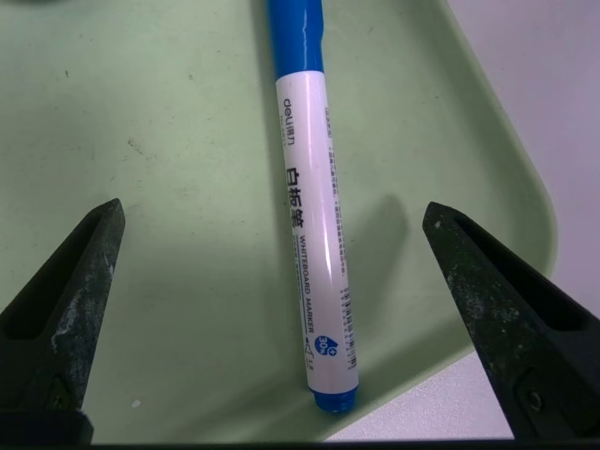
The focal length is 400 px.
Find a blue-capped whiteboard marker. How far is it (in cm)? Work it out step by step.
Position in the image: (318, 205)
Edge pixels: (289, 208), (339, 203)
Span in pixels = √((339 − 289)² + (208 − 203)²) = 50 px
True span ≈ 1.5 cm
Depth = focal length × true span ÷ span in pixels = 400 × 1.5 ÷ 50 = 12.0 cm
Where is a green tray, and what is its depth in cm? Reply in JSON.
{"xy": [1, 157], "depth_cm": 13.3}
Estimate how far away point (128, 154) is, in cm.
13.4
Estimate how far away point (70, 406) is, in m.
0.077
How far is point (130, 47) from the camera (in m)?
0.133
